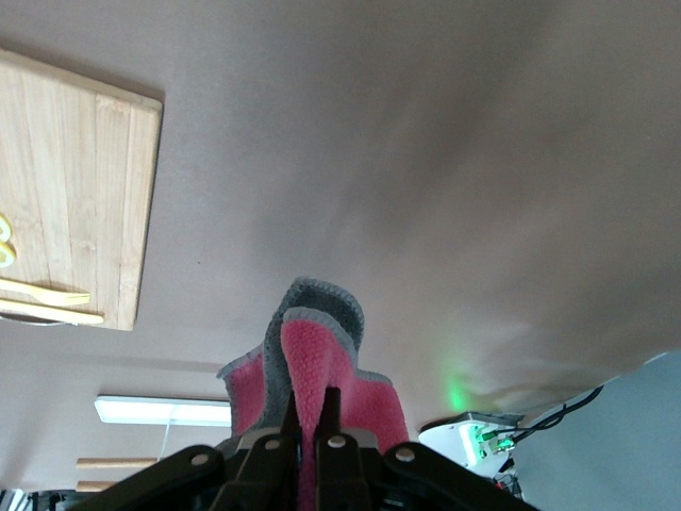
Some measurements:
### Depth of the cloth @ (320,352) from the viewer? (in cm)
19.8 cm

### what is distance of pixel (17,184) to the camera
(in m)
0.330 m

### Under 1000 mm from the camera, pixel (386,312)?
yes

